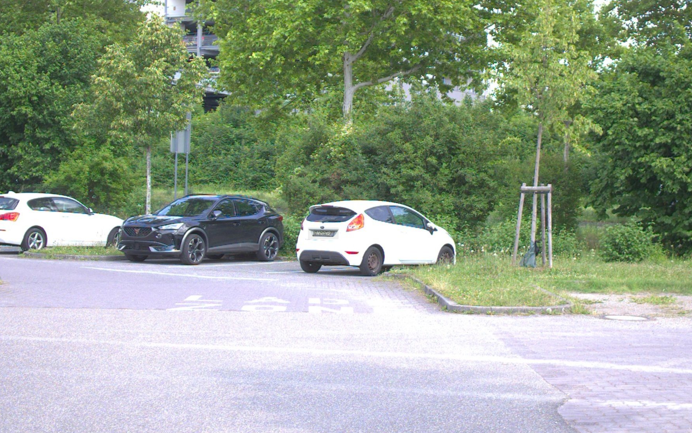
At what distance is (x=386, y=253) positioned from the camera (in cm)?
2579

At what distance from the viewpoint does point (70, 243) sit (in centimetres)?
3173

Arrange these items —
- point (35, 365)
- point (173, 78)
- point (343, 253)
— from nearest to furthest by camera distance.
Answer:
point (35, 365) → point (343, 253) → point (173, 78)

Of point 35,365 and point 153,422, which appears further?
point 35,365

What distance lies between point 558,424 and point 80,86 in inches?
1481

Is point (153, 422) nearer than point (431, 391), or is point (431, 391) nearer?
point (153, 422)

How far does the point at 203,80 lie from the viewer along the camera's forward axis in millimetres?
31853

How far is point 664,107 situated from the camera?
30.5 m

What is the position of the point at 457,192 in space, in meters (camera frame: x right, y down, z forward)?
(2.95, -0.63, 35.48)

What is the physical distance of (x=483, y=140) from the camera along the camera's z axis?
3468 centimetres

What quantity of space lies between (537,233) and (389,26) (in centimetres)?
1789

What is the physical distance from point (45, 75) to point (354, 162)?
11.7 metres

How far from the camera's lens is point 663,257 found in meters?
27.5

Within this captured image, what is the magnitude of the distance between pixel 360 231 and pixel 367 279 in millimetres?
1222

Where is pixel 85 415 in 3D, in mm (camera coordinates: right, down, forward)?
(-1682, 1276, 8664)

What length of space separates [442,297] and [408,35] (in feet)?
92.7

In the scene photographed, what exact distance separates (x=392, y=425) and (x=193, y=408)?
1.41 metres

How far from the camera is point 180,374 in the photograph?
10.7 meters

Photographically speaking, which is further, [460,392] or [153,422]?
[460,392]

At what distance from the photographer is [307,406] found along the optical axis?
9.19 meters

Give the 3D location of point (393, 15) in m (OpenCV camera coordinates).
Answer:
(1.77, -7.53, 50.55)

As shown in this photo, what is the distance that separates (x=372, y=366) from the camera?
11.3 meters

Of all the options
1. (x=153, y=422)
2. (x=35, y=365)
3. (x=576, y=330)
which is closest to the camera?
(x=153, y=422)
